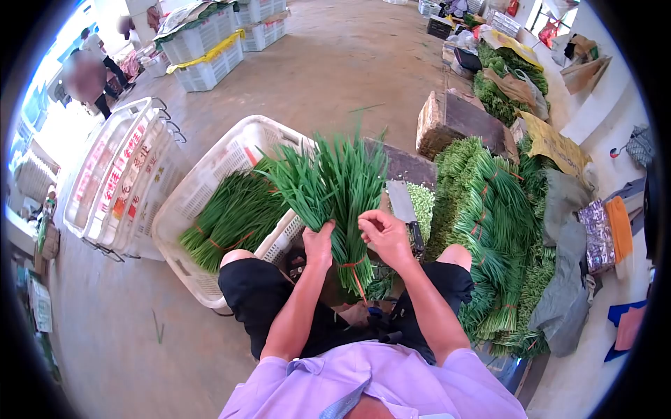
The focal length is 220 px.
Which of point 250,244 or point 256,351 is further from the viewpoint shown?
point 250,244

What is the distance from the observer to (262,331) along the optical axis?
1.369 feet

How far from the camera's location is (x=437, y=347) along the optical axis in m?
0.363

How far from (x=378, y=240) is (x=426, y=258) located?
2.023ft

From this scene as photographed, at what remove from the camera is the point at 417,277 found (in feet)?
1.283

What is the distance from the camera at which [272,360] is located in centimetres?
34.8

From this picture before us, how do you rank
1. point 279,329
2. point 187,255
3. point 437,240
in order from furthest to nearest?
point 437,240 → point 187,255 → point 279,329

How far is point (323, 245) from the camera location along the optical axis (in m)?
0.491

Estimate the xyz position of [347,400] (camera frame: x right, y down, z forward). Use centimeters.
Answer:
(1.9, 24.7, 19.7)

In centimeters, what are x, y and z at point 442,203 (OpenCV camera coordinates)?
(55.0, -3.9, 98.6)

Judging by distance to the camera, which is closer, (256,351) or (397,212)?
(256,351)

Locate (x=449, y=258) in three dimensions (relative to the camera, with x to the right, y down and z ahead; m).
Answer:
(0.344, 0.141, 0.559)

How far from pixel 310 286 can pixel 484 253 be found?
0.724 m

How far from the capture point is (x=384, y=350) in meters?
0.380

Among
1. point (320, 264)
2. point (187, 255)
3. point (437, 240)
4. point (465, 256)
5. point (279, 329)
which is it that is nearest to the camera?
point (279, 329)

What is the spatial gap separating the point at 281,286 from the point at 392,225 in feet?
0.953

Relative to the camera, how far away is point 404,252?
0.395 metres

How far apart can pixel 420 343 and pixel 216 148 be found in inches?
38.28

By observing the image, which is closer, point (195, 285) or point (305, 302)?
point (305, 302)

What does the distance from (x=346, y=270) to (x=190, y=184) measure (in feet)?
2.294

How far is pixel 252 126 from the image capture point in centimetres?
85.0

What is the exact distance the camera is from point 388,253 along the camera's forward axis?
39.5 centimetres

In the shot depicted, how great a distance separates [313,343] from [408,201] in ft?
1.899
